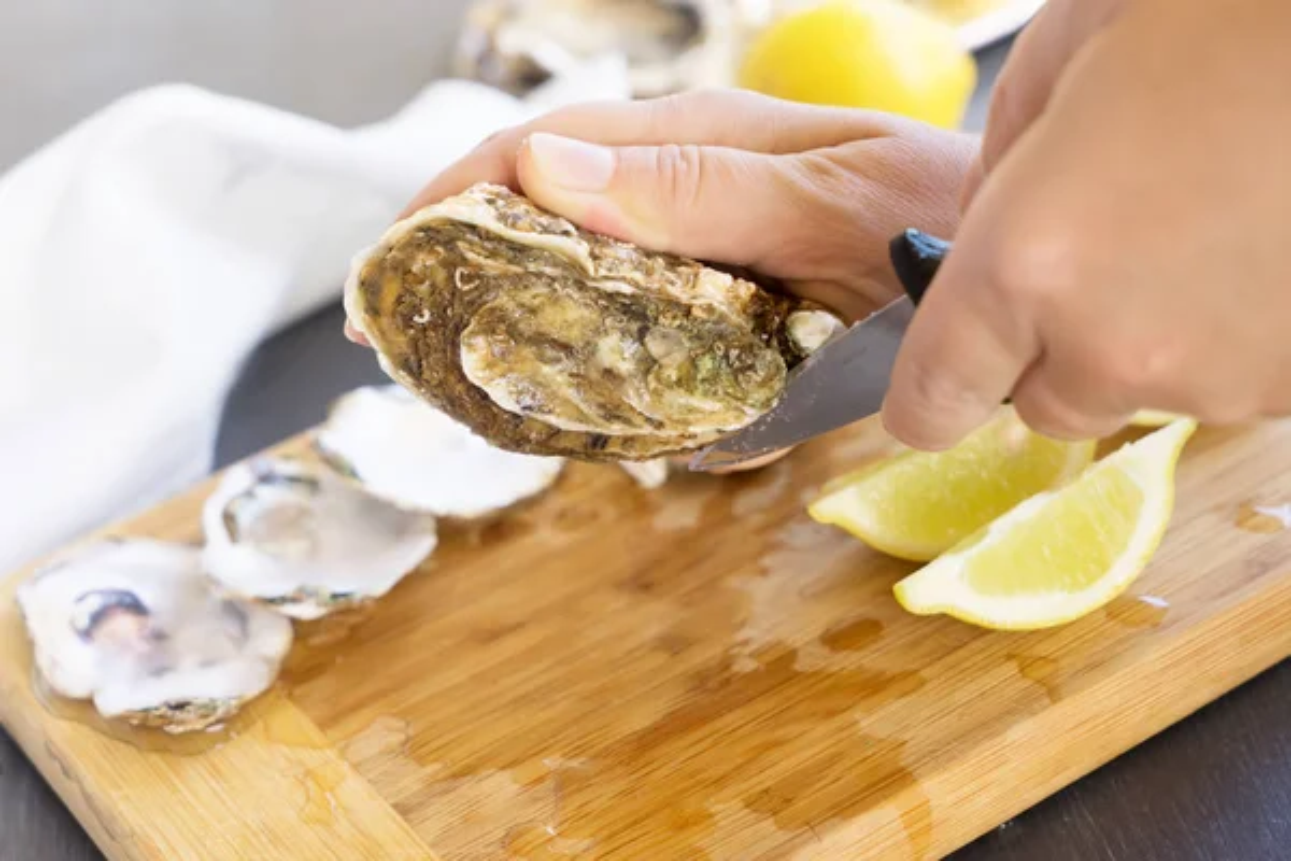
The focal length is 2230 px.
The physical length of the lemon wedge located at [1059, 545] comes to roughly seven centimetres.
